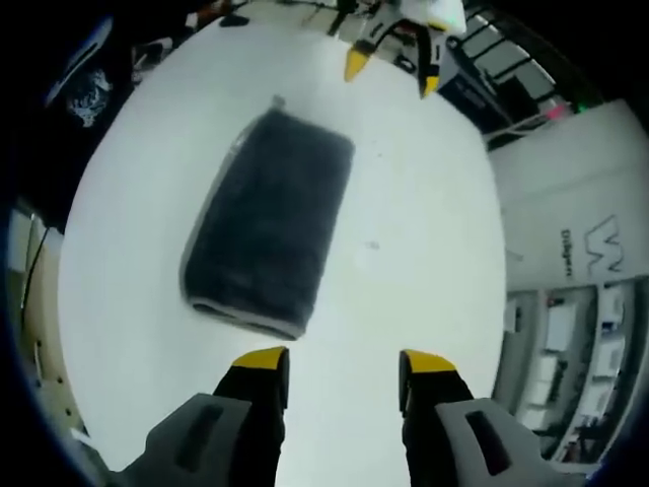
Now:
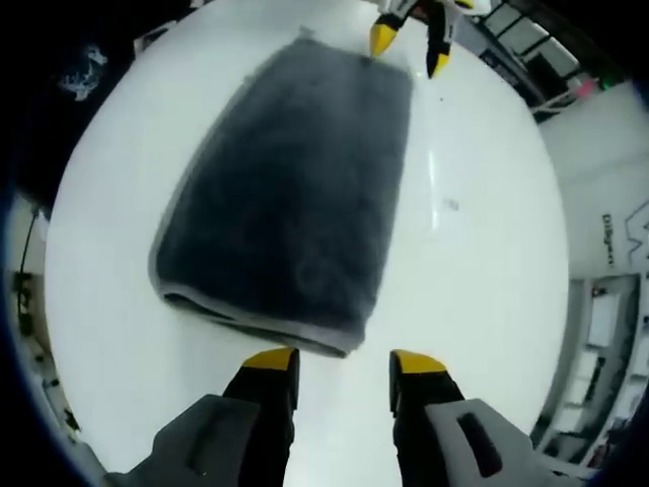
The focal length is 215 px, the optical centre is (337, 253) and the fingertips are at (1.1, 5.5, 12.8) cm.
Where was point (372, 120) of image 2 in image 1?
[319, 188]
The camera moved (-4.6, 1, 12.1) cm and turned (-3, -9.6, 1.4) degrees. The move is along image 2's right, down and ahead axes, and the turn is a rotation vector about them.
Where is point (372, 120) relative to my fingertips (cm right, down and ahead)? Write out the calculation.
Match in image 1: (319, 188)
Lens distortion: too large to triangulate
Depth ≈ 18.5 cm
Right of the camera ≈ 3.6 cm
Down from the camera ≈ -13.4 cm
From the fingertips = (right, down, depth) − fingertips = (3.6, -13.4, 18.5) − (1.1, 5.5, 12.8) = (2.5, -18.9, 5.7) cm
Would closing now pinch that exact spot? no
